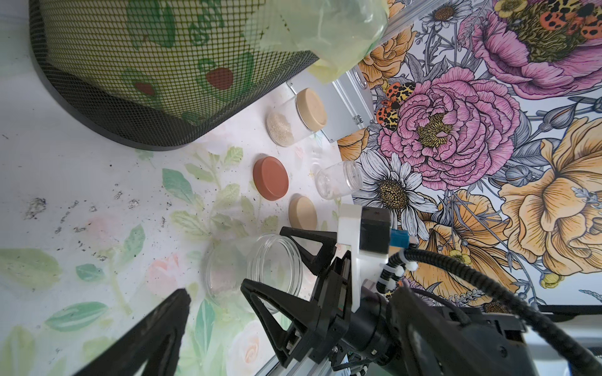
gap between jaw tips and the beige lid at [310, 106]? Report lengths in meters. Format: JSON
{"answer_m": 0.381}

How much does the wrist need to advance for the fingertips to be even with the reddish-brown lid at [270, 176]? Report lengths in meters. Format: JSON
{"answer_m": 0.304}

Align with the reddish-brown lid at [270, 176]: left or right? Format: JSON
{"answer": "left"}

